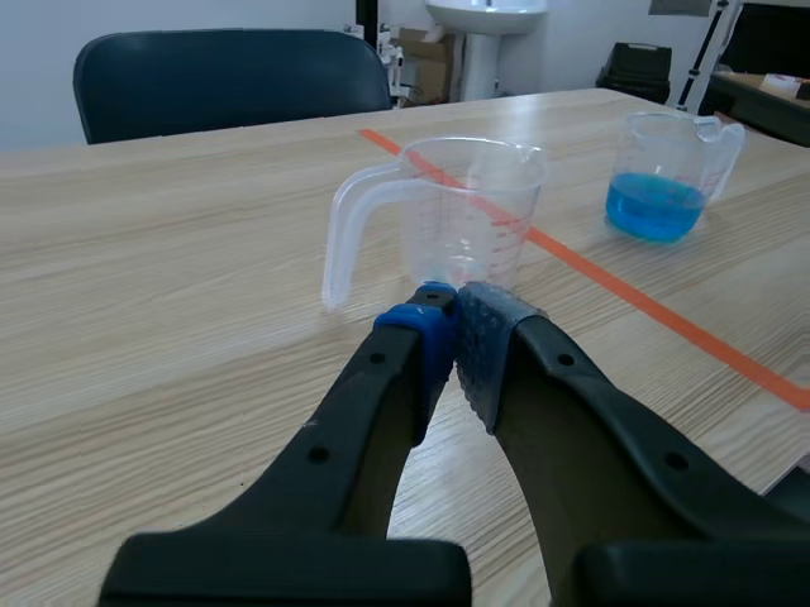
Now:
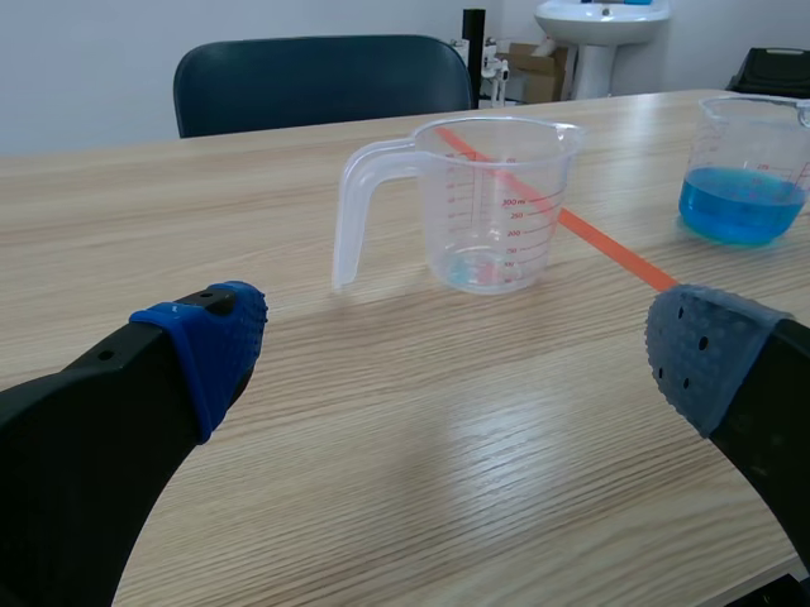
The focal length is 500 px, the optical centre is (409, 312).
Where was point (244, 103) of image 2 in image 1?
[159, 102]
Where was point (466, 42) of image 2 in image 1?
[361, 27]
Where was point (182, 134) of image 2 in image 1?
[90, 139]
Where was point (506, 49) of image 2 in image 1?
[397, 34]
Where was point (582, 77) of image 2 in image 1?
[472, 65]
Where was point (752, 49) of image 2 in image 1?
[617, 44]
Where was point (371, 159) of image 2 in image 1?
[365, 186]
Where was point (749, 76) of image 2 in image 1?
[617, 68]
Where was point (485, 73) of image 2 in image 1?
[381, 60]
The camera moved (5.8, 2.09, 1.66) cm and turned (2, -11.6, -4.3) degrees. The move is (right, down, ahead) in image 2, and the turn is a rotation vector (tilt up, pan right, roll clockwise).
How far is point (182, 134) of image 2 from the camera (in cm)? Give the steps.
Match in image 1: (90, 139)
Lens distortion: small
Without the rotation = (90, 139) rotated by (-2, 11.6, 4.3) degrees = (231, 156)
Disparity in x = 231 − 182 = 49 px
Pixels from centre = 231 − 409 = -178 px
Depth = (focal length × move right − pixels from centre × move ahead) / disparity = (500 × 5.8 − (-178) × 1.66) / 49 = (2900 − (-295.48)) / 49 = 3195.48 / 49 = 65.2 cm
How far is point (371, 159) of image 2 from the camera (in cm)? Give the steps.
Match in image 1: (365, 186)
Lens distortion: small
Without the rotation = (365, 186) rotated by (-2, 11.6, 4.3) degrees = (475, 205)
Disparity in x = 475 − 371 = 104 px
Pixels from centre = 475 − 409 = 66 px
Depth = (focal length × move right − pixels from centre × move ahead) / disparity = (500 × 5.8 − 66 × 1.66) / 104 = (2900 − 109.56) / 104 = 2790.44 / 104 = 26.8 cm
